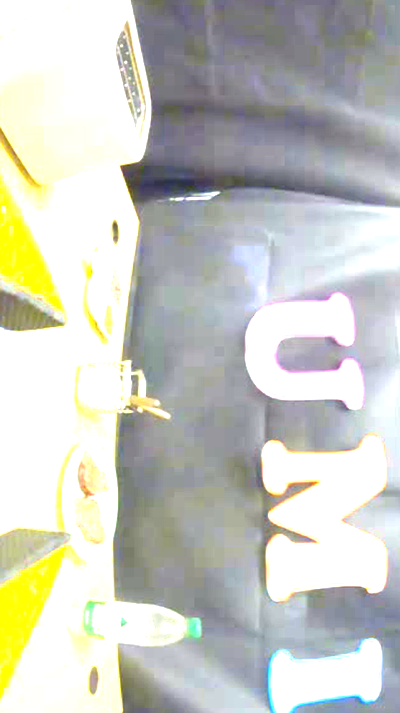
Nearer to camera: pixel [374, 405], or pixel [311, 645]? Pixel [311, 645]
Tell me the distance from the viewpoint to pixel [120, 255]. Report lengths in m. 0.958 m
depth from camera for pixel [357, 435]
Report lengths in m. 0.968 m
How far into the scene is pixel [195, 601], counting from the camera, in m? 0.839 m
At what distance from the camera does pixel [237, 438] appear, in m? 0.991 m
